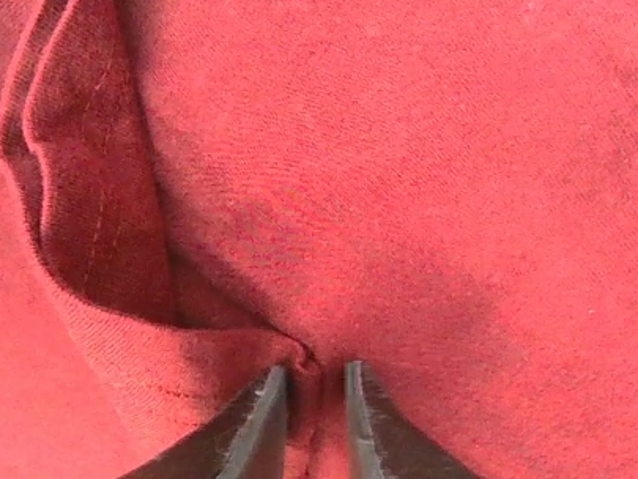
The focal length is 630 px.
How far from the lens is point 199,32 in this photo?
0.135 m

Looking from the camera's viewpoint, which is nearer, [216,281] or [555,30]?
[555,30]

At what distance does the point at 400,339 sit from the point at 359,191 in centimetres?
3.5

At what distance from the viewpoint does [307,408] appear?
0.496ft

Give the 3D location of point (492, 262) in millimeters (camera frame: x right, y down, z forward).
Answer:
(36, 5, 129)

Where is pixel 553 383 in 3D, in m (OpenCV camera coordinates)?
(0.051, 0.031, 0.132)

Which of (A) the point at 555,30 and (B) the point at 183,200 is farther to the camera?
(B) the point at 183,200

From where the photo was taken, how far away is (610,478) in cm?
13.4

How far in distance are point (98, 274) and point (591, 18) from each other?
0.365ft

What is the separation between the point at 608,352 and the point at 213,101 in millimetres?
99

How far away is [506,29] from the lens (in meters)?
0.115

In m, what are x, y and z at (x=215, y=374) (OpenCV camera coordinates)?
(-0.024, 0.031, 0.141)

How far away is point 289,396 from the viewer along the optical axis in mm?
148

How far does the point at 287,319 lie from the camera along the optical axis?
0.149 m

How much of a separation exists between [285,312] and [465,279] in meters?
0.044

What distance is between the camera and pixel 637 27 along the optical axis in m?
0.108

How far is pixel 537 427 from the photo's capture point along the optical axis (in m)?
0.137

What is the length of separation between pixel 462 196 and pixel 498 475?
69mm

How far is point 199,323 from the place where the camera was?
0.516ft

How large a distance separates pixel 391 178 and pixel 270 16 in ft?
0.132

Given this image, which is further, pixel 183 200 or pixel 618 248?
pixel 183 200
